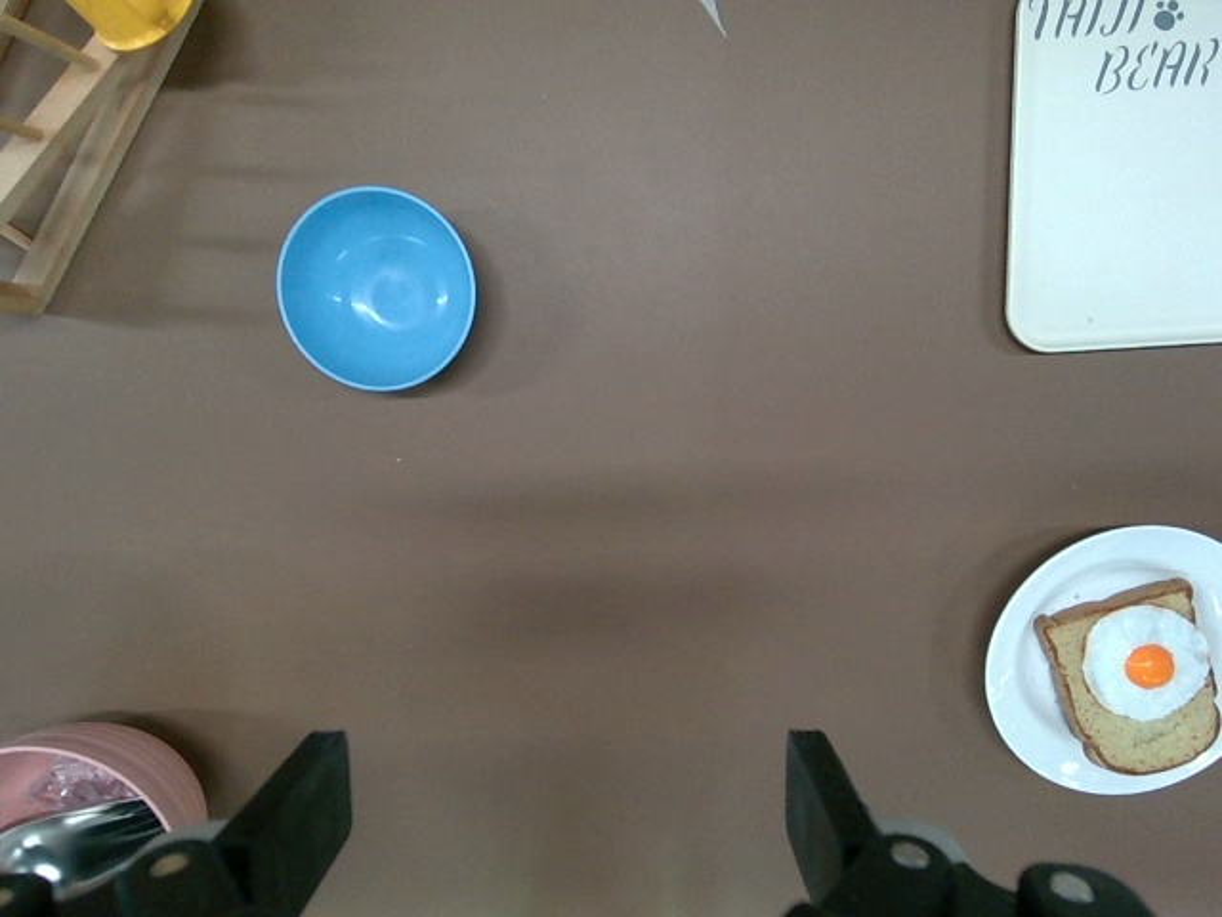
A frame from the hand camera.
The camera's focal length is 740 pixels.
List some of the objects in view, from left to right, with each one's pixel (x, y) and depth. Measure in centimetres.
1. wooden rack: [75, 140], 52.9 cm
2. silver spoon: [75, 851], 59.6 cm
3. pink cup: [140, 759], 57.0 cm
4. blue bowl: [375, 287], 54.9 cm
5. white plate: [1020, 692], 58.9 cm
6. bread slice: [1116, 742], 57.6 cm
7. white tray: [1116, 182], 53.1 cm
8. fried egg: [1142, 663], 56.5 cm

